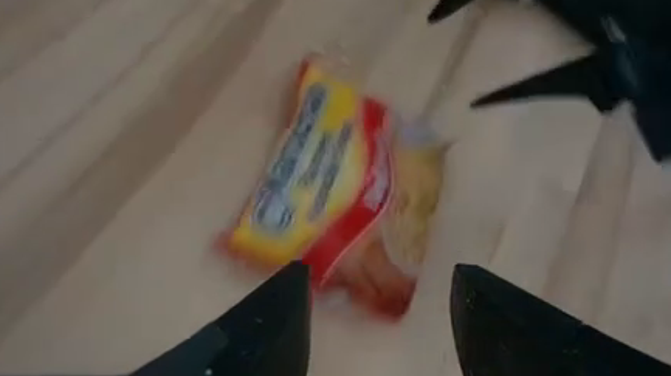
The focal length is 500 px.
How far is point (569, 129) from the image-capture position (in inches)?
15.76

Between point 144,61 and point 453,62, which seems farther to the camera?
point 453,62

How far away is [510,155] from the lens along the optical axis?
0.367 metres

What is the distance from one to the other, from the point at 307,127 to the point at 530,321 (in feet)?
0.788

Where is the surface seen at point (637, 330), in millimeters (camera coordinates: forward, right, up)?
(353, 217, -103)

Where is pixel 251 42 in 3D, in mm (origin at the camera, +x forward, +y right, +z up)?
(322, -53, 92)

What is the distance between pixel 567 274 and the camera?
0.347m

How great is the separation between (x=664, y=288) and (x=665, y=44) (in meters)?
0.231

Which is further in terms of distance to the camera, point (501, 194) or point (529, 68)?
point (529, 68)

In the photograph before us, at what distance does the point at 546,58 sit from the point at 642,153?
11.6 cm

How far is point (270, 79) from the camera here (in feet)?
1.040

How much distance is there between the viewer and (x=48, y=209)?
245 millimetres

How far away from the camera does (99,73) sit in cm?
27.9

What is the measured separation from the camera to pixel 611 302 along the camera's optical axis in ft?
1.159

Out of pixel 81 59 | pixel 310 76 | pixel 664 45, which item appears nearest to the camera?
pixel 664 45

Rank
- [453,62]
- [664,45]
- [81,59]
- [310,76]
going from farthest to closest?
[453,62] > [310,76] > [81,59] > [664,45]

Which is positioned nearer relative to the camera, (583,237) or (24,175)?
(24,175)

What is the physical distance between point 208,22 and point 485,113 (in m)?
0.205

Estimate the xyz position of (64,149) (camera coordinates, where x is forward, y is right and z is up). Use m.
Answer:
(0.258, -0.139, 0.020)

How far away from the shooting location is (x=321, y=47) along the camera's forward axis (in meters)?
0.340

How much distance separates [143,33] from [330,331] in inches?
8.01

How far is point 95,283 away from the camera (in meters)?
0.241

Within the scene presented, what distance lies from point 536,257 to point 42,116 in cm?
31.3
